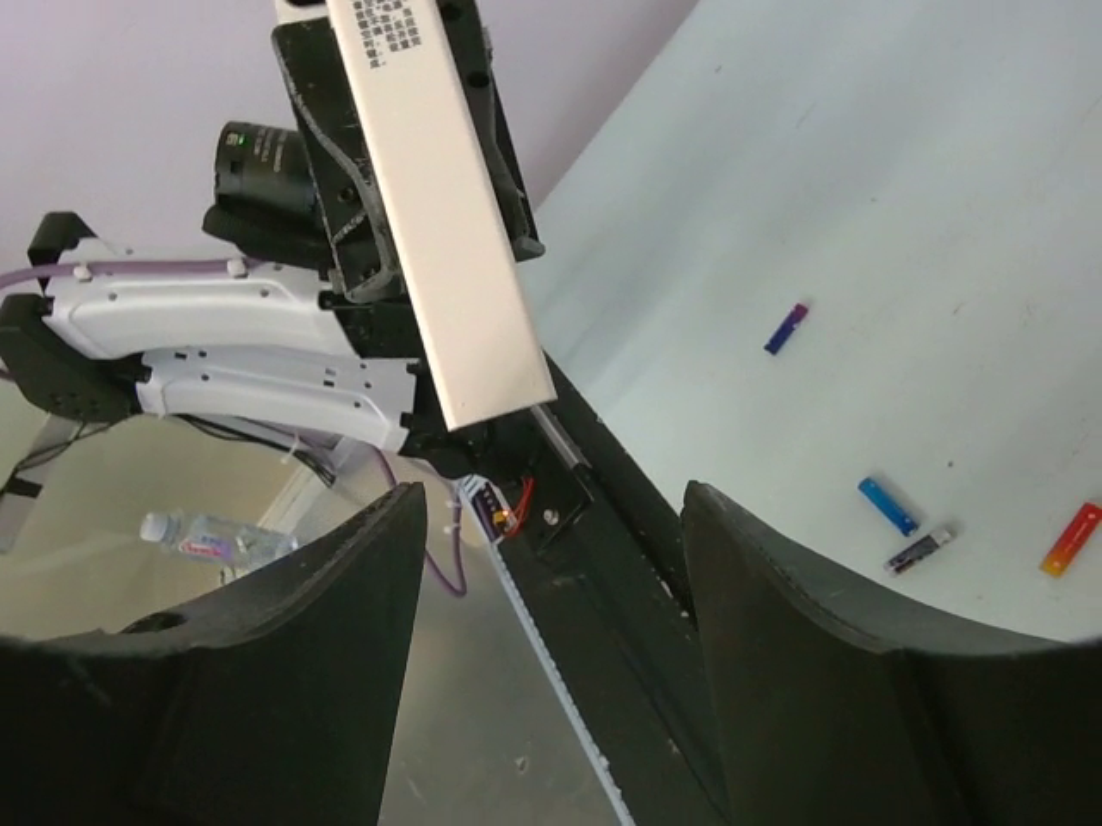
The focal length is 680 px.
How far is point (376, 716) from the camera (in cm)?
10.8
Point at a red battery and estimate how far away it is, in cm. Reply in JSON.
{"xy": [1073, 537], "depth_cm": 34.9}
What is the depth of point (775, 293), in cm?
53.6
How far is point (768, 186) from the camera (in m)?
0.577
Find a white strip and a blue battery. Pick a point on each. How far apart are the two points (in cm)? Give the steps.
White strip: pixel (488, 362), depth ≈ 16.8 cm
Blue battery: pixel (882, 499), depth ≈ 42.0 cm
Difference across the image ≈ 23.0 cm
Depth difference = 42.0 - 16.8 = 25.2 cm
Straight-line distance = √(difference across the image² + depth difference²) = √(23.0² + 25.2²) = 34.1 cm
